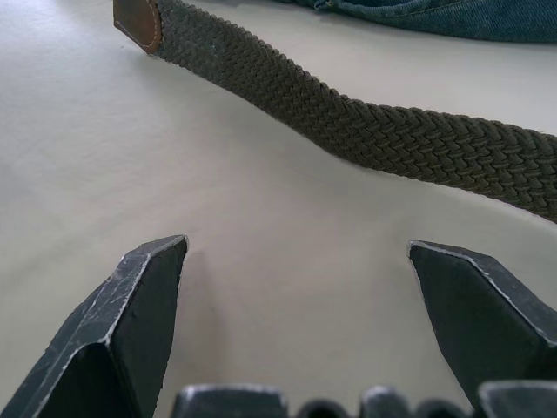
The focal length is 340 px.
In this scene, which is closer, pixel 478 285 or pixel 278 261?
pixel 478 285

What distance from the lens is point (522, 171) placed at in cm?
11.7

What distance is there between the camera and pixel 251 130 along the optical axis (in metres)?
0.162

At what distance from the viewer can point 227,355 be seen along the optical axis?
0.309 ft

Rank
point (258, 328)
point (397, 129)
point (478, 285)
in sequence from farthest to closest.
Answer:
1. point (397, 129)
2. point (258, 328)
3. point (478, 285)

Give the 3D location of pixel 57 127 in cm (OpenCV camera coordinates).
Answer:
(-10.2, -3.7, 15.3)

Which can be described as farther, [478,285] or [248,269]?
[248,269]

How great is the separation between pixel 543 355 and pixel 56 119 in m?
0.192

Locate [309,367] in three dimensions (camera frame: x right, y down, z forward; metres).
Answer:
(0.007, 0.043, 0.093)

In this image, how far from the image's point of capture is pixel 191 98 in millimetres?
172

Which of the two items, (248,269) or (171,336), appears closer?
(171,336)

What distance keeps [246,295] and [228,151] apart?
2.77 inches

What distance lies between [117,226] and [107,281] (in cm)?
5.6

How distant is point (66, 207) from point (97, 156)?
28mm

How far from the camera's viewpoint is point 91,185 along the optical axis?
5.18 inches

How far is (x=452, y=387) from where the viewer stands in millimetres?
90

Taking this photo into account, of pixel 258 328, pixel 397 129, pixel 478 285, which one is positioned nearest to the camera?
pixel 478 285

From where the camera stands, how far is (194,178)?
0.138 metres

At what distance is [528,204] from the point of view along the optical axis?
119mm

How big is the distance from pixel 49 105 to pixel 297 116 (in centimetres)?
12.1

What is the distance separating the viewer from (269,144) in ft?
0.514

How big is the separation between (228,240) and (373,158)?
0.223 feet

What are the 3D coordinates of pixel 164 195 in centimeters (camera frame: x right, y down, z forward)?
(-4.5, -0.5, 13.1)
